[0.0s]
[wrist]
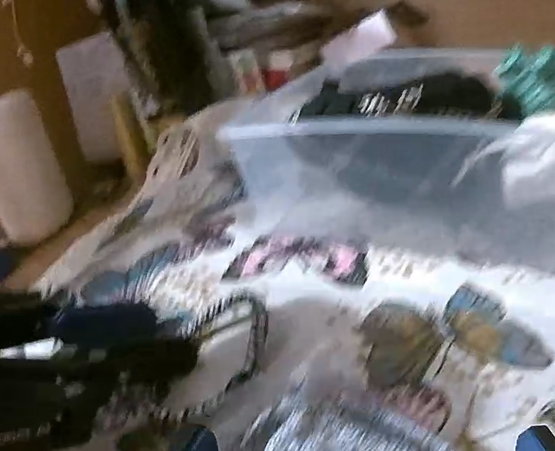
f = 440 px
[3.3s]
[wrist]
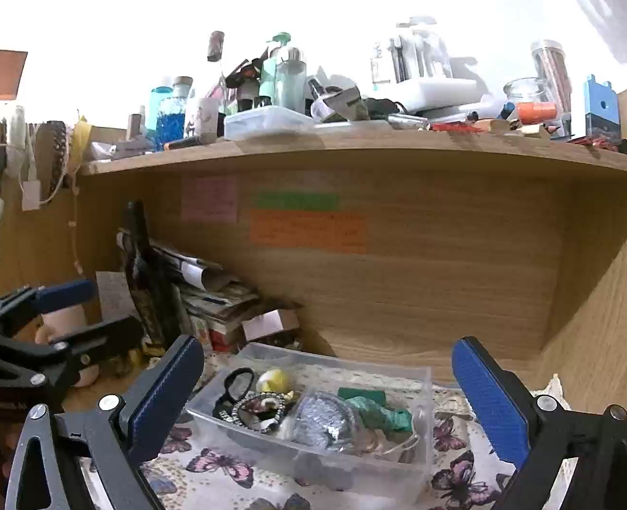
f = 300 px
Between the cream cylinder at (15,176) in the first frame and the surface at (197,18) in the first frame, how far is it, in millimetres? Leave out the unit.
225
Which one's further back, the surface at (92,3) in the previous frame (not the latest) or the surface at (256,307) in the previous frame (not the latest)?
surface at (92,3) in the previous frame (not the latest)
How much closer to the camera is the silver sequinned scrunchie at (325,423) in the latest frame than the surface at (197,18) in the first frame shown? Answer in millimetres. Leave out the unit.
140
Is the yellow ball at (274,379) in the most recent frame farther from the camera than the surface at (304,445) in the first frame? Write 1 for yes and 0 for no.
1
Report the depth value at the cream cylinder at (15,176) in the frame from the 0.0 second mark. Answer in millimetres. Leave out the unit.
381
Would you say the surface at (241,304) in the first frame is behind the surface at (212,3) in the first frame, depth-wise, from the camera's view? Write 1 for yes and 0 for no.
0
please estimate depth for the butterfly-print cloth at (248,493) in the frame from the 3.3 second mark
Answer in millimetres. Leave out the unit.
232
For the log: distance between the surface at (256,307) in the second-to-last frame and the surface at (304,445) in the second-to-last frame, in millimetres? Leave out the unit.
105
